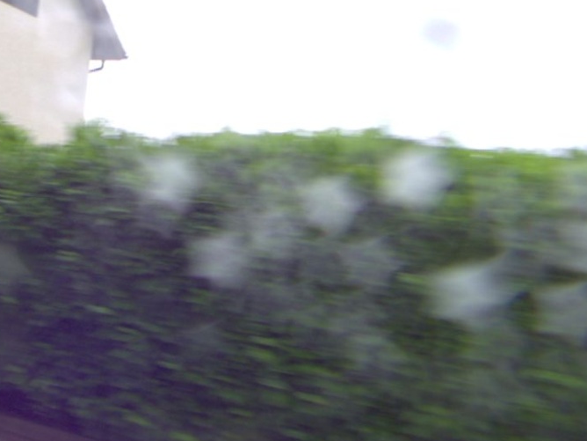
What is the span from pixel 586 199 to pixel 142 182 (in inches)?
92.5

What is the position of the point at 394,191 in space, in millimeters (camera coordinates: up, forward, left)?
(145, 4902, -509)

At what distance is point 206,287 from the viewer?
5062 millimetres

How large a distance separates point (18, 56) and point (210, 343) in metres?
18.0

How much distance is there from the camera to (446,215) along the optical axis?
480 cm

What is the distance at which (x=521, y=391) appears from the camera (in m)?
4.51

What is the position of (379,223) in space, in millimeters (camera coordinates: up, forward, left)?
(-18, 4901, -433)

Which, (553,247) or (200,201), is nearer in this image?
(553,247)

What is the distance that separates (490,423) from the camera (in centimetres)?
453

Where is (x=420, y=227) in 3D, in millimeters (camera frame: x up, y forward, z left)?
(-38, 4803, -631)

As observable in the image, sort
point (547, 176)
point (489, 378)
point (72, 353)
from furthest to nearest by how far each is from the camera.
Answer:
point (72, 353) > point (547, 176) > point (489, 378)

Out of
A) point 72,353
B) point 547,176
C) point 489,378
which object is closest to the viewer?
point 489,378

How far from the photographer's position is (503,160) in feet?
16.2

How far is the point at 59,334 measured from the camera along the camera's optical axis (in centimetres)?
531

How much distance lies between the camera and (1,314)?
551 centimetres

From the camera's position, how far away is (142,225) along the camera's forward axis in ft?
16.9

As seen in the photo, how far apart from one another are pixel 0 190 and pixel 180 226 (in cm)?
139

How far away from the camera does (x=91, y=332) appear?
17.3ft

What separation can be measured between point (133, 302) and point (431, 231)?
5.67 ft

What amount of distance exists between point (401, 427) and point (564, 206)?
51.7 inches

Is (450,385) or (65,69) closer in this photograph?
(450,385)

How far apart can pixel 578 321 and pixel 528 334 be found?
22 centimetres

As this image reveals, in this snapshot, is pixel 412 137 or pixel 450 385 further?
pixel 412 137
